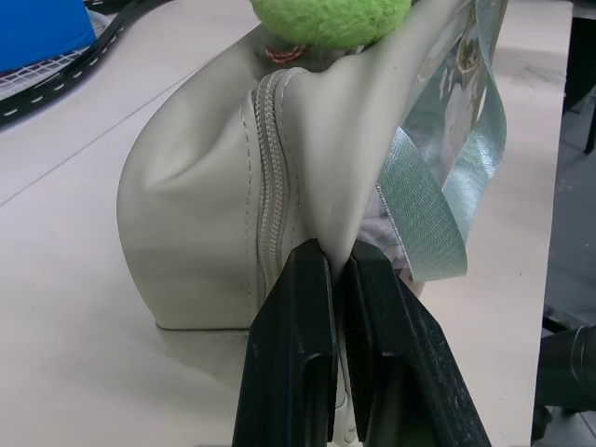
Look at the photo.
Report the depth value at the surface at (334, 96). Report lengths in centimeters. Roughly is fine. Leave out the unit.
10
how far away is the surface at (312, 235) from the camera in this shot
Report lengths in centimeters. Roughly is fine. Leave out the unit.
9
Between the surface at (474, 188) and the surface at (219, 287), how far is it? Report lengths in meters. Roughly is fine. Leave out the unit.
0.15
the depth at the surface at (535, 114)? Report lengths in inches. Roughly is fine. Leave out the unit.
14
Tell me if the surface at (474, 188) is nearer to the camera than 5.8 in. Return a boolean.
false
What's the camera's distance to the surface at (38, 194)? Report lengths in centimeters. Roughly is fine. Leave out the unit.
29
